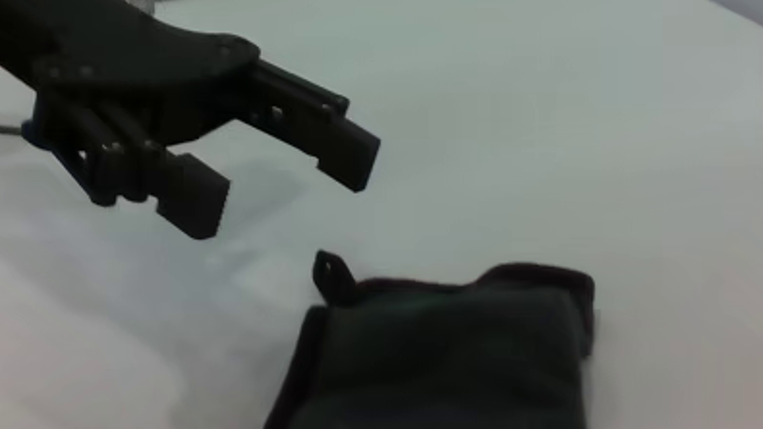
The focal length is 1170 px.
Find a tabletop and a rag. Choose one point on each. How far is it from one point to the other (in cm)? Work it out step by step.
Tabletop: pixel (738, 194), depth: about 54.2 cm
Rag: pixel (439, 402), depth: about 39.8 cm
Offset in the image plane: about 15.8 cm
Depth offset = 54.2 - 39.8 = 14.4 cm
Straight-line distance = sqrt(offset in the image plane^2 + depth offset^2) = sqrt(15.8^2 + 14.4^2) = 21.4 cm
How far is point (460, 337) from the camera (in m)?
0.426
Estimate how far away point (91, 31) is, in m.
0.397
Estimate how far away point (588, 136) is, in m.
0.599
